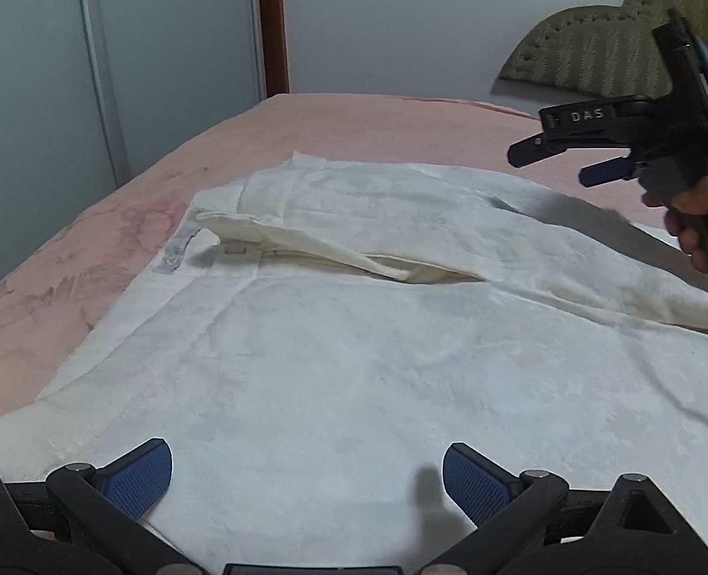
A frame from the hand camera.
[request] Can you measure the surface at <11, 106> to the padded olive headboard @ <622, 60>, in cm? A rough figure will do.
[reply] 162
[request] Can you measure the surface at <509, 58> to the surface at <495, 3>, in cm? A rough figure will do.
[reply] 20
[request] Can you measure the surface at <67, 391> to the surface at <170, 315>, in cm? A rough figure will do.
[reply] 7
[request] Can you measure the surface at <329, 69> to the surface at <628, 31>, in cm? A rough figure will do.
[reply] 106
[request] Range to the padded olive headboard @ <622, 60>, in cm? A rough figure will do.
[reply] 116
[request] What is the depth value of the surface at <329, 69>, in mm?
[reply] 1501
